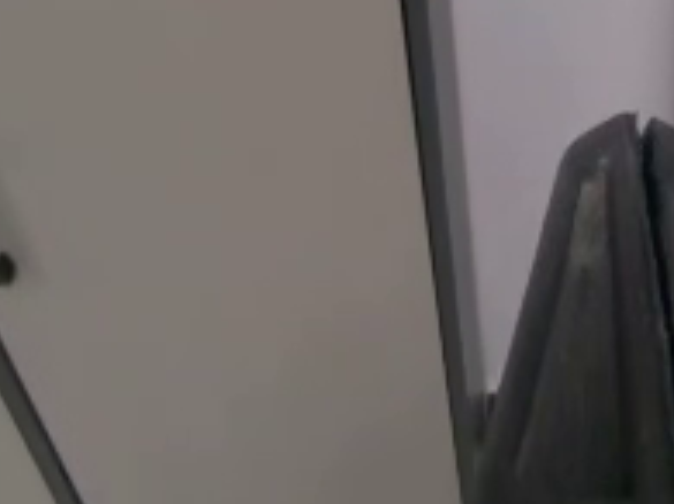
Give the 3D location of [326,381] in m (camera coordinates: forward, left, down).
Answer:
(0.559, 0.002, 0.063)

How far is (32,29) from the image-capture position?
1.510ft

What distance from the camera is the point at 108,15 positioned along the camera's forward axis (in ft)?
1.490

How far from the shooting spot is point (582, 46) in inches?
26.74

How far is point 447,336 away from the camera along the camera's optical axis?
535 mm

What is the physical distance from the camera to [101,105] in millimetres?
480

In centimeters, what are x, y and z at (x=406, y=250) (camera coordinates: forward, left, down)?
(50.9, -3.3, -0.1)

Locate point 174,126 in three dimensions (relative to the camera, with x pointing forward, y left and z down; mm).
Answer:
(482, 64, -52)

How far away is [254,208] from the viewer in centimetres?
50.2

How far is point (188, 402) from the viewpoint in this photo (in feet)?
1.881

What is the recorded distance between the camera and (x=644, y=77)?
69.1 cm

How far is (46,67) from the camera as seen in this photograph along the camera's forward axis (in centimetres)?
47.1
